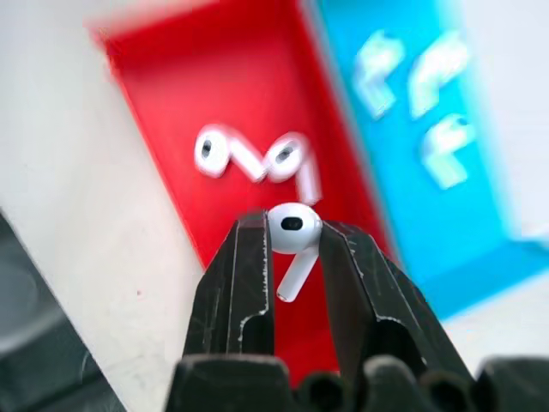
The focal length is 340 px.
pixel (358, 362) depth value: 6.4 cm
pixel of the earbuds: (295, 223)
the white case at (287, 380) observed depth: not in this picture
